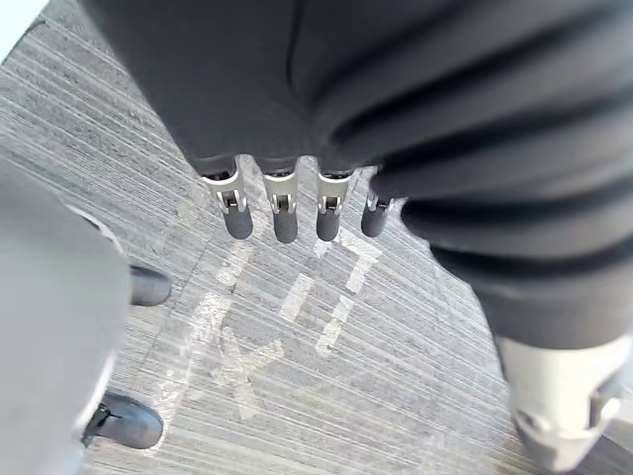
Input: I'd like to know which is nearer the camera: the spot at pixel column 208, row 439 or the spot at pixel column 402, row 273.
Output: The spot at pixel column 208, row 439.
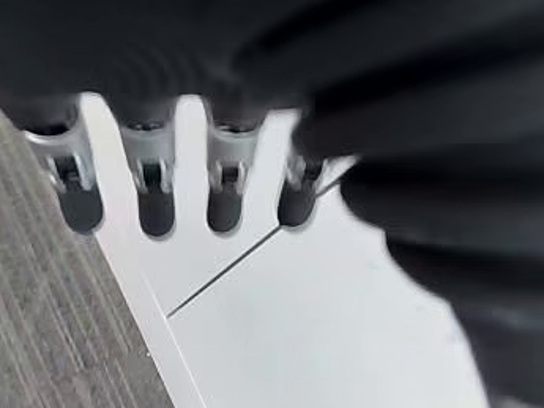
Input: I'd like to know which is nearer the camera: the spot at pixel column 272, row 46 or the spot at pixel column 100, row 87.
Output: The spot at pixel column 272, row 46.
